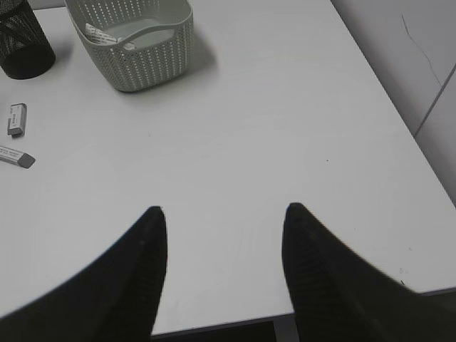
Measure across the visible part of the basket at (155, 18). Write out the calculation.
True span: about 13.8 cm
Opposite edges: (84, 45), (192, 45)
Apparent span = 192 - 84 = 108 px
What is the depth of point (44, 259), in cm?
35.5
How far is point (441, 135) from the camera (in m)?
0.403
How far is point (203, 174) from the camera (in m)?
0.409
